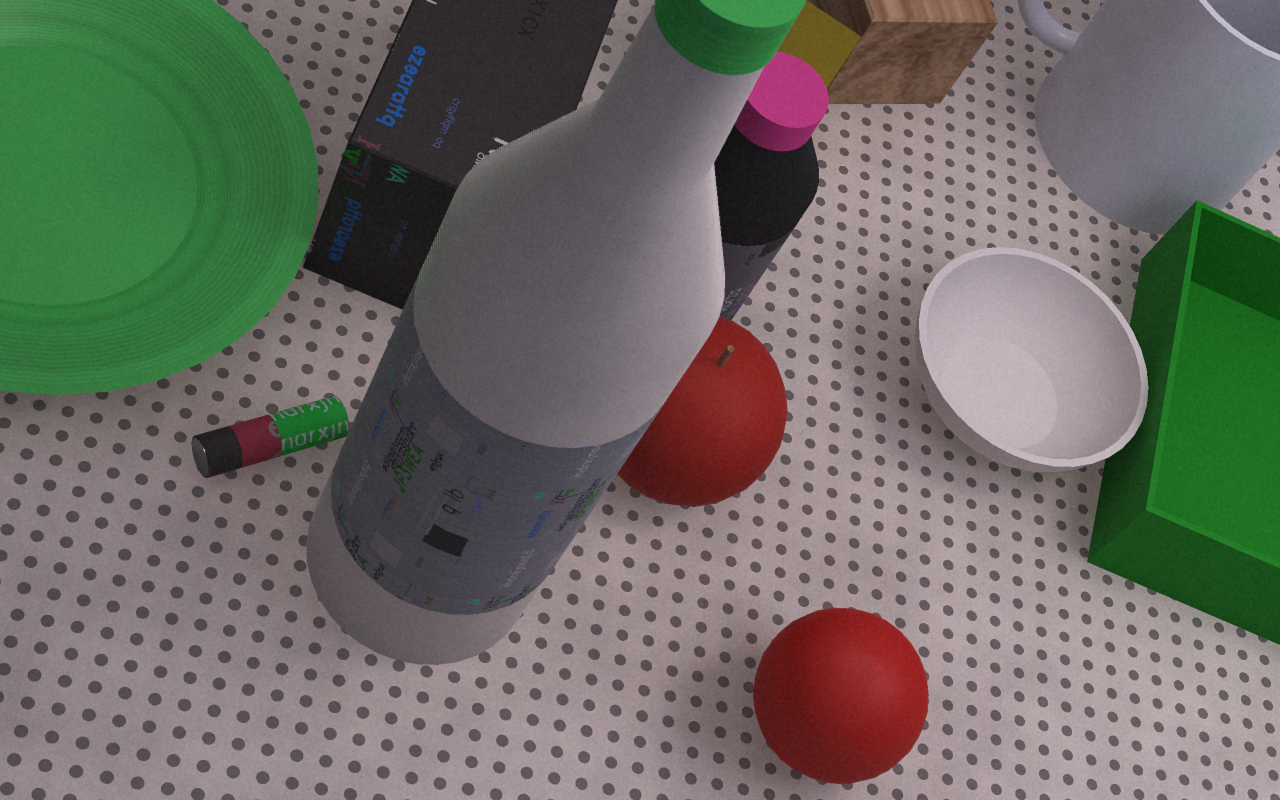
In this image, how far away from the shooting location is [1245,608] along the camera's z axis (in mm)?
817

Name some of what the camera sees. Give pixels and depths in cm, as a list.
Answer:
- bowl [1029,361]: 85.3 cm
- bottle [539,343]: 55.8 cm

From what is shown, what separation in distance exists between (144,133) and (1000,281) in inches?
12.60

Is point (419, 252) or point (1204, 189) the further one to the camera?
point (1204, 189)

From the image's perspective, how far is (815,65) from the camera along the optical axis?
0.834 m

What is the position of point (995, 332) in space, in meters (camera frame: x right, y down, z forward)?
(0.136, -0.026, 0.853)

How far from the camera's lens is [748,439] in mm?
735

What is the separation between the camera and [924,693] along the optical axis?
0.715m

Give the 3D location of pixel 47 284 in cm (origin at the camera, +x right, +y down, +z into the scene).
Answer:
(-19.5, -3.8, 73.5)

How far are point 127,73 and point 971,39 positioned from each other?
32.2 cm

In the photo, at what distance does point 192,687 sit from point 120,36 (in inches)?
9.54

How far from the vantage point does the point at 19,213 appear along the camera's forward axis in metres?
0.744

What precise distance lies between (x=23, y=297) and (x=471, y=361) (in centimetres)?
22.2

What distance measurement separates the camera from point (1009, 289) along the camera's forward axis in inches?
33.43

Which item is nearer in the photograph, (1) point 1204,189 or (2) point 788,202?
(2) point 788,202

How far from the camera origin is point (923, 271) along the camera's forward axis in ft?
2.834

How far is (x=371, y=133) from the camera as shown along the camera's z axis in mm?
716

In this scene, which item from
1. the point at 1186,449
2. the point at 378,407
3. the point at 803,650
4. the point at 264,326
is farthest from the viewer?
the point at 1186,449
